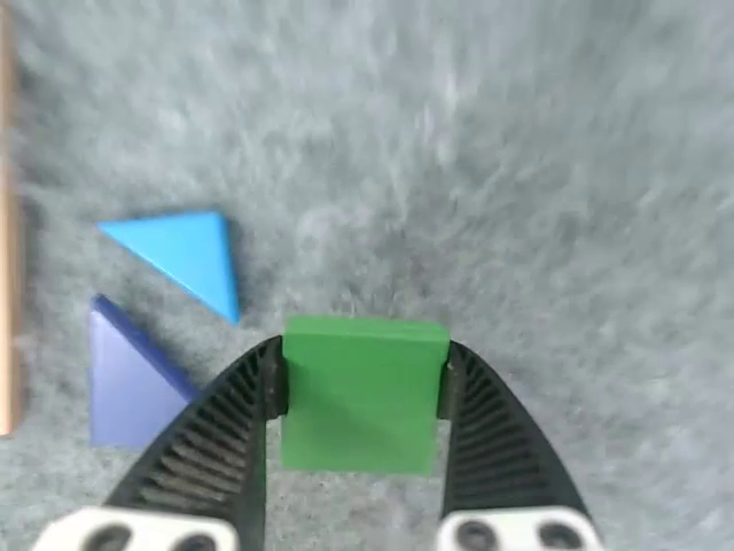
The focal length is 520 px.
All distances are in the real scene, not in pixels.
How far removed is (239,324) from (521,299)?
94mm

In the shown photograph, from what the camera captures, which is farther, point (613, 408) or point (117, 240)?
point (613, 408)

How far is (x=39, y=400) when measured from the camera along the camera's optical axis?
0.167 metres

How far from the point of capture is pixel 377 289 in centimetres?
17.0

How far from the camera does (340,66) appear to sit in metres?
0.154

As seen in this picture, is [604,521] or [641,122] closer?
[641,122]

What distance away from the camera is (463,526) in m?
0.074

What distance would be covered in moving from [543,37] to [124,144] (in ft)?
0.422

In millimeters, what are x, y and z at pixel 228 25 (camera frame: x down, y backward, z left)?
(-69, -149, 38)

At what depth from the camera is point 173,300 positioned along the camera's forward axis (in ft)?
0.539

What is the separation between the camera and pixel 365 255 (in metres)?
0.167

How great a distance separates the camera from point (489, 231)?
0.169 meters

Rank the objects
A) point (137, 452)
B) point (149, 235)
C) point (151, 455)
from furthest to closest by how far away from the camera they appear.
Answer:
point (137, 452)
point (149, 235)
point (151, 455)

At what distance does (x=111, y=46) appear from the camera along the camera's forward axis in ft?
0.483

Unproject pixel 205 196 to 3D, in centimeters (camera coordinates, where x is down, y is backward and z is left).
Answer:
(-2.2, -15.9, 4.7)

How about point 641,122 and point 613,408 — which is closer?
point 641,122

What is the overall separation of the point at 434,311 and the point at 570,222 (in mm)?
53

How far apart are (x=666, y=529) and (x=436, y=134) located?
17.9 cm

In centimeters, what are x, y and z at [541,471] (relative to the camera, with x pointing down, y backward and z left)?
(3.3, -8.6, -3.0)

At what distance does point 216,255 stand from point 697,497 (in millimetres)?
202

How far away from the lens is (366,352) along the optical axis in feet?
0.387

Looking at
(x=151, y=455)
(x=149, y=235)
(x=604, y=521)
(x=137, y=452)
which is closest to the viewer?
(x=151, y=455)
